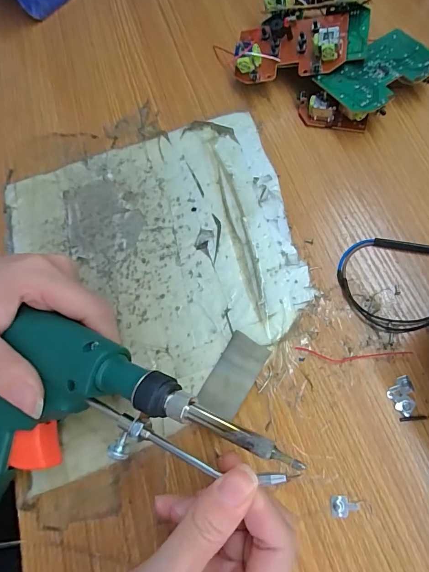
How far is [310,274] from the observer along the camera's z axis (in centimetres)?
22.9

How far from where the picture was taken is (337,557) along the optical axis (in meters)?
0.172

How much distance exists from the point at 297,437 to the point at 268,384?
0.112 ft

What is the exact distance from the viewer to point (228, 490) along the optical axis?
144 millimetres

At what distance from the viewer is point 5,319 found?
0.698 ft

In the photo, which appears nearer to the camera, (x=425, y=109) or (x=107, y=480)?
(x=107, y=480)

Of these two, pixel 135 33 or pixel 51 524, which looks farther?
pixel 135 33

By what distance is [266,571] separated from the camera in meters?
0.139

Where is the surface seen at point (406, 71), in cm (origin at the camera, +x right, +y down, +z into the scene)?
(14.9, -16.4, 24.6)

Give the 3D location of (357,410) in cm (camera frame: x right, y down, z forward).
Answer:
(8.6, 7.3, 19.3)

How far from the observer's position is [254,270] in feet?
0.791

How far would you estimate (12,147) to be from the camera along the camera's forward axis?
34.1 cm

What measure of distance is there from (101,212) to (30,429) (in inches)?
6.10

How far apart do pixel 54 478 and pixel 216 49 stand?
0.351m

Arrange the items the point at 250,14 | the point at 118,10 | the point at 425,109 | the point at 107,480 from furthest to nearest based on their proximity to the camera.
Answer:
the point at 118,10, the point at 250,14, the point at 425,109, the point at 107,480

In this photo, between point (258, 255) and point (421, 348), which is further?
point (258, 255)

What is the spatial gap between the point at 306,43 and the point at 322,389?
0.259 meters

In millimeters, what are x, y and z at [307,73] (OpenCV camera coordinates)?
(76, -164, 265)

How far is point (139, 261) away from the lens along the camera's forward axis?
267 mm

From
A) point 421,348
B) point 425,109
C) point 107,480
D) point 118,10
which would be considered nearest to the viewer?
point 421,348

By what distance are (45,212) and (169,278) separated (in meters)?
0.117

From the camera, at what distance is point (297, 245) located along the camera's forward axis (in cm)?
24.0

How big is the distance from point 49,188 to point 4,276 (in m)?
0.128
